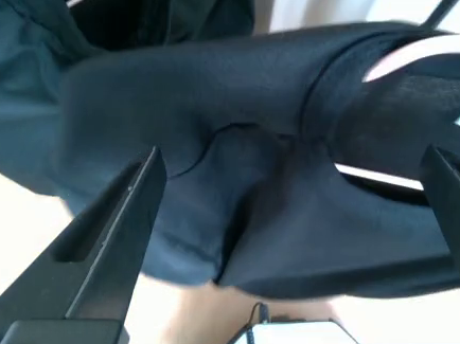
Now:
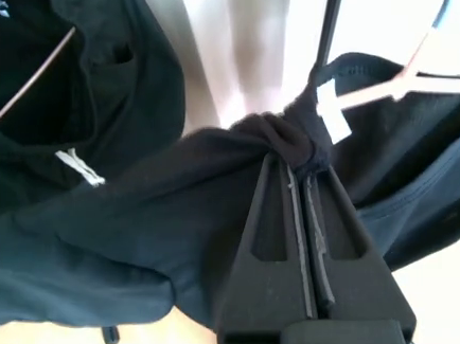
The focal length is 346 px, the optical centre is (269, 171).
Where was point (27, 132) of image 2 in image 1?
[92, 31]
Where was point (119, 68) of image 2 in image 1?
out of view
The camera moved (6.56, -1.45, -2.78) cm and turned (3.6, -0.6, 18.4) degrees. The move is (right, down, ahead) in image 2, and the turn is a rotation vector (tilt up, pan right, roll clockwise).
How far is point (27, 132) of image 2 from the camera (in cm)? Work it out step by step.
Same point in image 1: (92, 31)
Lens distortion: small
Corrected for the turn = (92, 31) rotated by (-3.6, 0.6, -18.4) degrees = (69, 116)
Shift in x = 69 - 27 = 42 px
Pixels from centre = 69 - 269 = -200 px
Depth = (focal length * move right - pixels from centre * move ahead) / shift = (346 * 6.56 - (-200) * (-2.78)) / 42 = (2269.76 - 556) / 42 = 1713.76 / 42 = 40.8 cm
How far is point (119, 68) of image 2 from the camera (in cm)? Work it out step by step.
Same point in image 1: out of view, so can't triangulate
Depth by eye: about 48.6 cm
